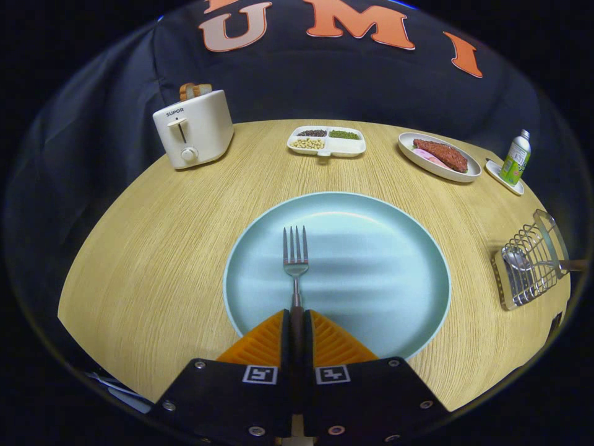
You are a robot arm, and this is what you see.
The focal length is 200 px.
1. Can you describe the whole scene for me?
A wide-angle view looks across a light wooden table with a big pale blue plate in the middle and a fork held by a gripper with orange finger pads. Around the plate are a white toaster with bread in it, a divided dish of small foods, a plate with a reddish-brown piece of food, a bottle and a wire basket. Dark fabric hangs behind the table, with large orange letters on it.
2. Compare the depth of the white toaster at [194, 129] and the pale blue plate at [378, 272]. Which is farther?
white toaster
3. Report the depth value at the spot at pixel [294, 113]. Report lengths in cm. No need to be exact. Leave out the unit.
62
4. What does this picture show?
A gripper holds a fork over a pale blue plate on a wooden table, with a white toaster, dishes of food, a bottle and a wire basket around it.
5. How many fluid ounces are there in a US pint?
16 fluid ounces
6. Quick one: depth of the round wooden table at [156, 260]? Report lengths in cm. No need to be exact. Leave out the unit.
20
